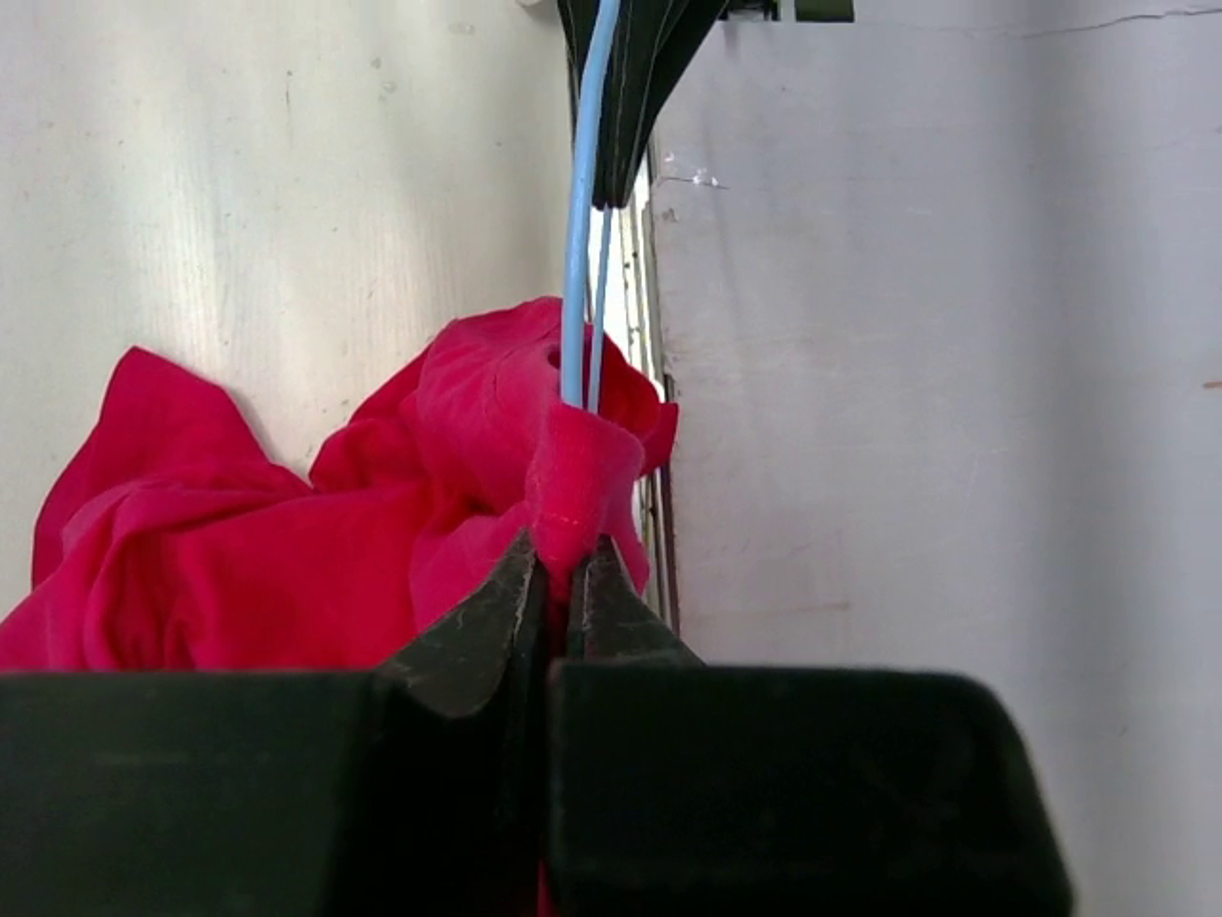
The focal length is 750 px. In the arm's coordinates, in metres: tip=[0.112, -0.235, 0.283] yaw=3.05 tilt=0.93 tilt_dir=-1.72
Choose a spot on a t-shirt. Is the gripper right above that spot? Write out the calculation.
T-shirt: at (249, 554)
Going straight down, the gripper lands at: (553, 516)
Offset right in the image ~ -0.140 m
Offset up in the image ~ -0.015 m
Image right, in the arm's axes = (cos(yaw), sin(yaw)) = (cos(3.05), sin(3.05)) = (-0.996, 0.091)
Image up, in the arm's axes = (-sin(yaw), cos(yaw)) = (-0.091, -0.996)
Move = offset right * image right + offset up * image up = -0.140 * (-0.996, 0.091) + (-0.015) * (-0.091, -0.996) = (0.141, 0.002) m
Target = tip + move = (0.112, -0.235) + (0.141, 0.002) = (0.253, -0.233) m
Distance to move = sqrt(0.141**2 + 0.002**2) = 0.141 m
Lined up (within 0.02 m)? 0.141 >= 0.02, so no
